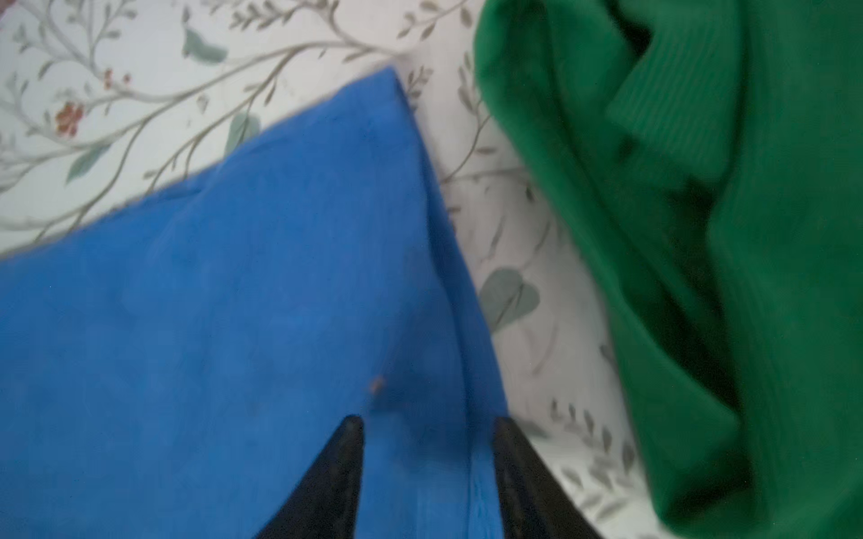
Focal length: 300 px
Which is it for the green cloth located at [678, 115] to reach the blue cloth located at [202, 328]: farther from the camera, or closer to it?
=> farther
Does a leftward translation of the gripper move it toward the green cloth located at [678, 115]?
=> no
Can you tell me if the blue cloth located at [202, 328] is right or left of the green cloth located at [678, 115] in this shot?
=> left
In this photo, which way must the blue cloth located at [202, 328] travel vertically to reach the green cloth located at [678, 115]: up or down?
=> up
